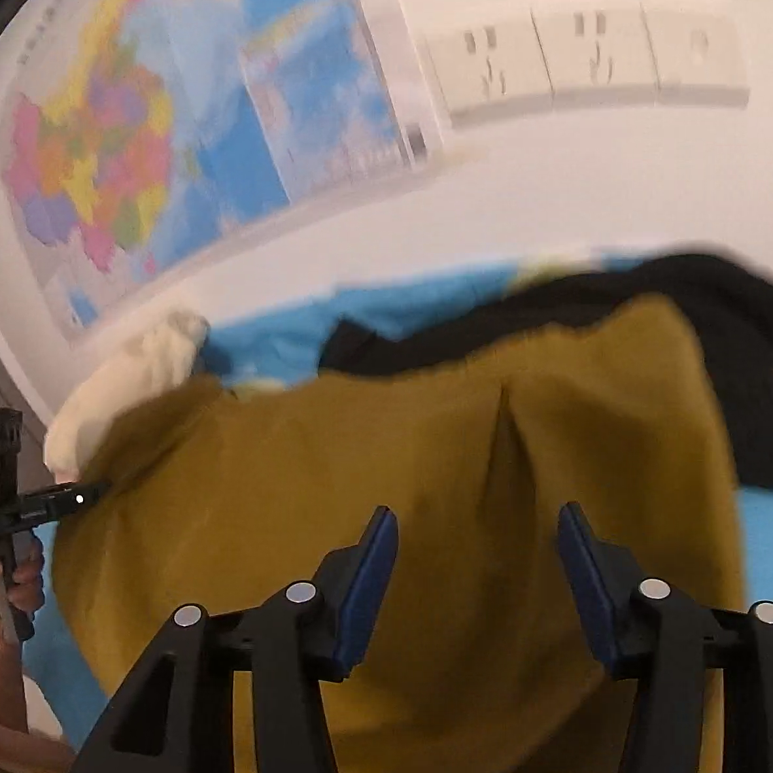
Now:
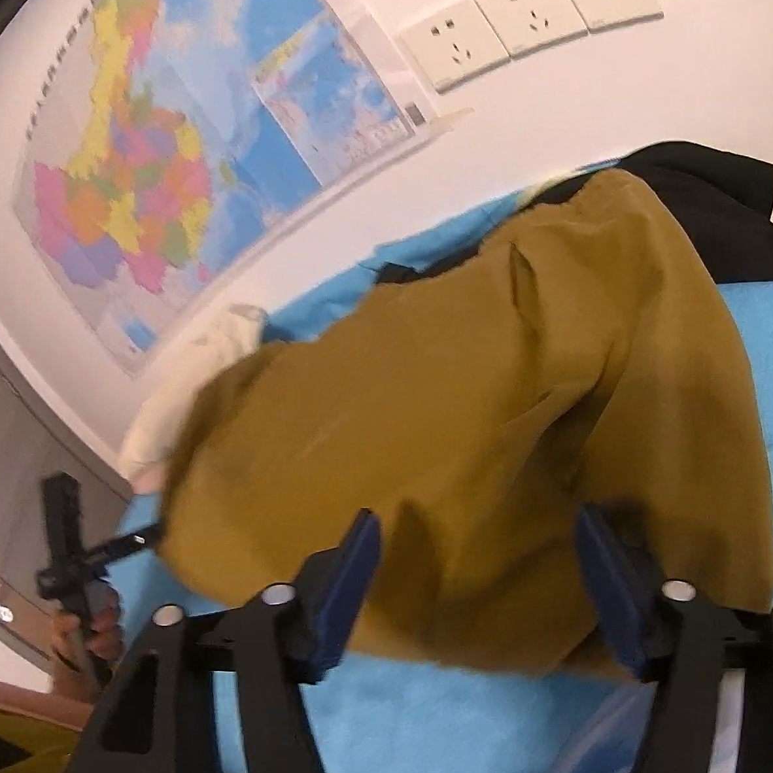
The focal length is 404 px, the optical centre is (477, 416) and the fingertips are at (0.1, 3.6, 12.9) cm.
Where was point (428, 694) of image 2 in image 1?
out of view
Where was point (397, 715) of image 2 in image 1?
out of view
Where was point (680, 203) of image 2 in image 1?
[705, 356]
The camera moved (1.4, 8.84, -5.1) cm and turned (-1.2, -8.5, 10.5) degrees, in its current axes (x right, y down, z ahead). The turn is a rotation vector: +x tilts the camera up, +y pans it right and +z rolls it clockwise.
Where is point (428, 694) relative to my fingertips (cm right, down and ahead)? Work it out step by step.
In image 1: out of view, so can't triangulate
Depth by eye: about 13.9 cm
Right of the camera: about -2.0 cm
Down from the camera: about 11.6 cm
Offset = (right, down, depth) - fingertips = (-2.0, 11.6, 13.9) - (0.1, 3.6, 12.9) = (-2.1, 8.0, 1.0) cm
Would the fingertips close on that exact spot? no
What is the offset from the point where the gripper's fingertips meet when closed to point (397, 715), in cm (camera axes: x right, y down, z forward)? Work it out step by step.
In image 1: out of view, so can't triangulate
Depth by eye: about 13.7 cm
Right of the camera: about -3.4 cm
Down from the camera: about 12.9 cm
Offset = (right, down, depth) - fingertips = (-3.4, 12.9, 13.7) - (0.1, 3.6, 12.9) = (-3.5, 9.3, 0.8) cm
Would the fingertips close on that exact spot? no
